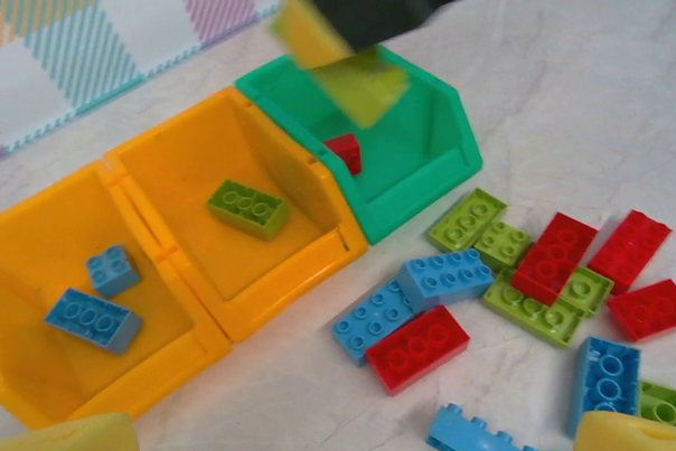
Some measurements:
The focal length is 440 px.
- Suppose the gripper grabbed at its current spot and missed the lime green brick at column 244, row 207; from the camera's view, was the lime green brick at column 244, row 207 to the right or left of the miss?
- left
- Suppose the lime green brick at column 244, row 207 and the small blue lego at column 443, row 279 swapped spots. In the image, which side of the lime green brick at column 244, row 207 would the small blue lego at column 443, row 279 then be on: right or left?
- left
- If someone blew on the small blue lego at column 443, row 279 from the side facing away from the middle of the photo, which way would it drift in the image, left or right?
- left
